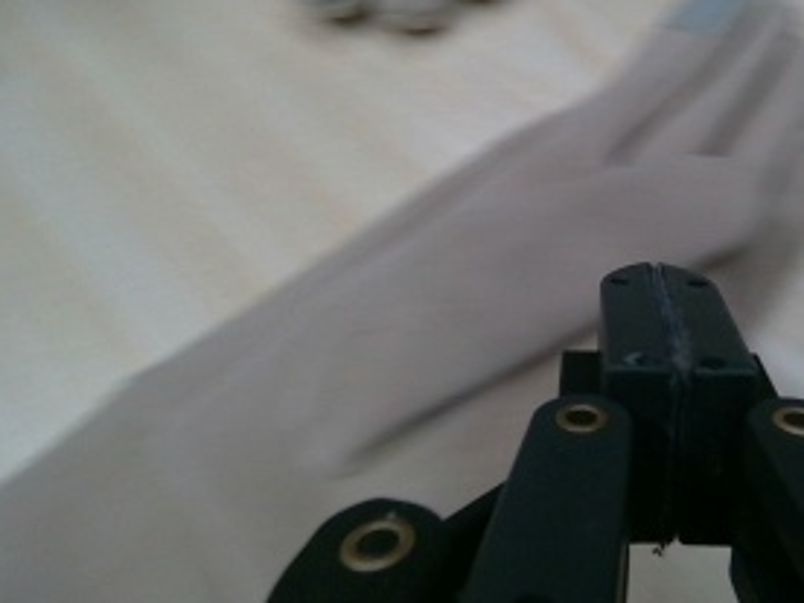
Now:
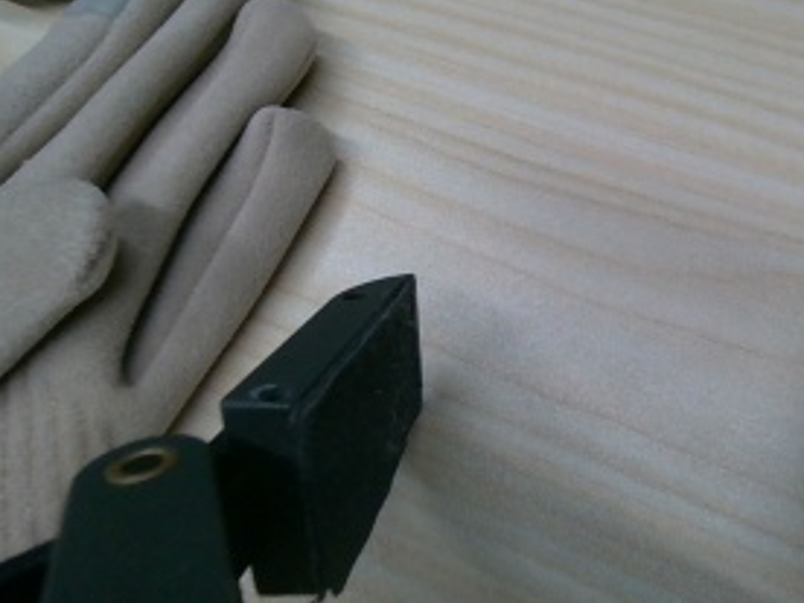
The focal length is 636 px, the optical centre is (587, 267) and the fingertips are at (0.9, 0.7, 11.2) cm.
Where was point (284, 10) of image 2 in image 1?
out of view
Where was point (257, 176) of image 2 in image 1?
out of view
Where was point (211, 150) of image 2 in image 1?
[779, 155]
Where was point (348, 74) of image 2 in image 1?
out of view
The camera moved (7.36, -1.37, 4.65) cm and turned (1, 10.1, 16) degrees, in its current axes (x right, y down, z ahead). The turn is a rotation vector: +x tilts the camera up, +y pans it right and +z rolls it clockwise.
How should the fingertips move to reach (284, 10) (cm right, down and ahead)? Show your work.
Match in image 1: out of view, so can't triangulate
Depth by eye: about 13.1 cm
Right of the camera = (x - centre x) * depth / focal length = (284 - 587) * 13.1 / 636 = -6.2 cm
Down from the camera = (y - centre y) * depth / focal length = (10 - 267) * 13.1 / 636 = -5.3 cm
From the fingertips = (right, down, depth) - fingertips = (-6.2, -5.3, 13.1) - (0.9, 0.7, 11.2) = (-7.1, -6.0, 1.9) cm
Would closing now pinch that exact spot? no
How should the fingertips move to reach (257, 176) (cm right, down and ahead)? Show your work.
Match in image 1: out of view, so can't triangulate
Depth by eye: about 11.9 cm
Right of the camera = (x - centre x) * depth / focal length = (257 - 587) * 11.9 / 636 = -6.2 cm
Down from the camera = (y - centre y) * depth / focal length = (176 - 267) * 11.9 / 636 = -1.7 cm
From the fingertips = (right, down, depth) - fingertips = (-6.2, -1.7, 11.9) - (0.9, 0.7, 11.2) = (-7.1, -2.4, 0.7) cm
Would closing now pinch that exact spot? no
